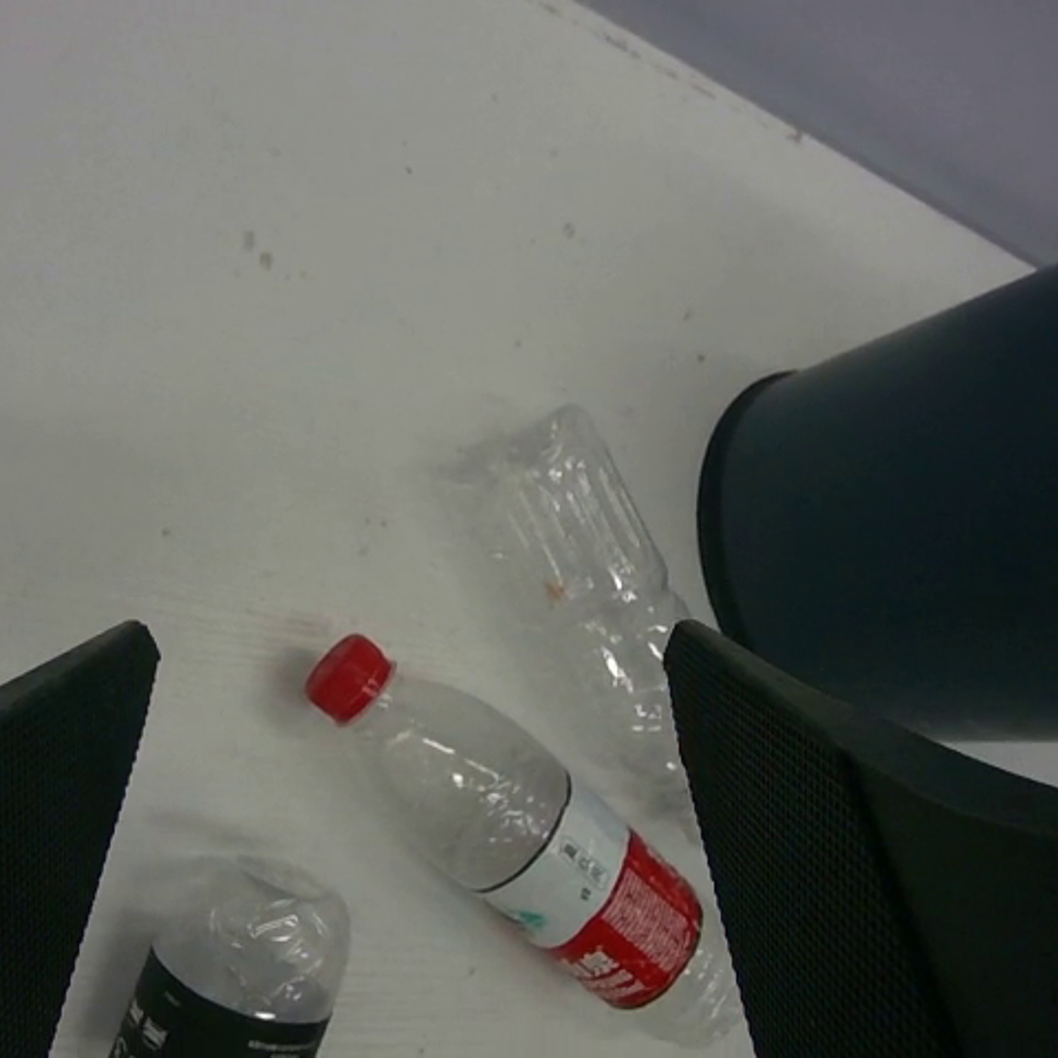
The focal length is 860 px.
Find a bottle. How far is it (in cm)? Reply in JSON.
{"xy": [483, 799], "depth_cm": 32.2}
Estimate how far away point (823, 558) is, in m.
0.411
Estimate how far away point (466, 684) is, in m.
0.388
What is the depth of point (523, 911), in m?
0.328
